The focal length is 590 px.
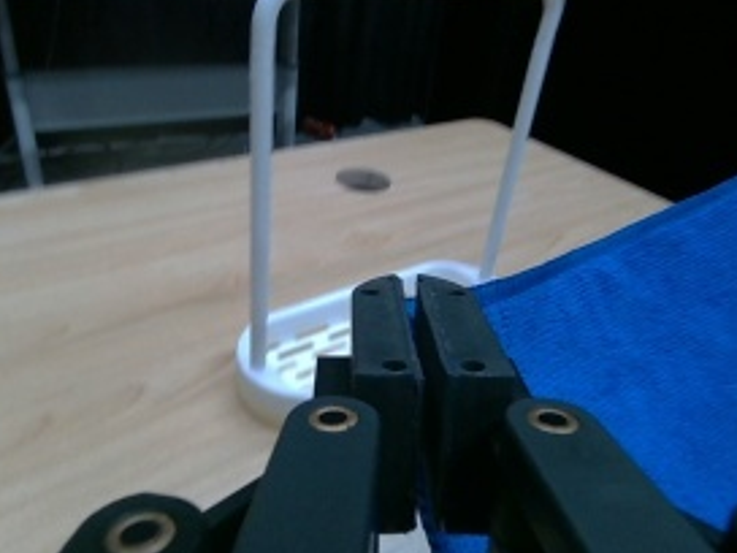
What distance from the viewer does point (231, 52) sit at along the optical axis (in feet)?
6.71

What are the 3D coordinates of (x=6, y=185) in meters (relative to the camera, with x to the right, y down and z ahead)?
(-1.062, -0.267, 1.690)

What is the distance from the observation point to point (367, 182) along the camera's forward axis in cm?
52.6

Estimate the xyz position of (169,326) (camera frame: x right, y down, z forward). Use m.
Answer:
(-0.113, 0.028, 0.329)

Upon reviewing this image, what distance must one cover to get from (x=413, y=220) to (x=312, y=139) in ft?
6.52

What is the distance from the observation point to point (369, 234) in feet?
1.47

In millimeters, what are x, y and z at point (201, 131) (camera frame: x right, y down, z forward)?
(-617, -535, 2165)

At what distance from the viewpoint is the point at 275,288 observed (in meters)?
0.37

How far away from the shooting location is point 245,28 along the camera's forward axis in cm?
203.1

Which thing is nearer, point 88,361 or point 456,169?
point 88,361

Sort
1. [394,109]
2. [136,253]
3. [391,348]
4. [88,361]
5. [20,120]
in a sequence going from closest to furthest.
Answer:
[391,348] → [88,361] → [136,253] → [20,120] → [394,109]

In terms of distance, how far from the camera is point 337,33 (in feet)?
7.47

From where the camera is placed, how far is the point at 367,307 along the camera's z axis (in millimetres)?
95

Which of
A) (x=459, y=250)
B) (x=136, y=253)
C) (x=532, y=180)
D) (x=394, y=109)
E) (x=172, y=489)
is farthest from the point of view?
(x=394, y=109)

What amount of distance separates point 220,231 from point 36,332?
147 millimetres

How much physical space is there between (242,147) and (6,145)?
0.75 m

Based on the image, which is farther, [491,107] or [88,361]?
[491,107]

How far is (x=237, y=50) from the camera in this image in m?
2.05

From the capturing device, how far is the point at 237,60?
2074mm

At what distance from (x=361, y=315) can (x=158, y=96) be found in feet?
5.74

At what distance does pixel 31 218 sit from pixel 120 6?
165.8cm

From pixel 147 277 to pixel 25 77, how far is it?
137.3 centimetres

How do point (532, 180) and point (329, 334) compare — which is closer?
point (329, 334)
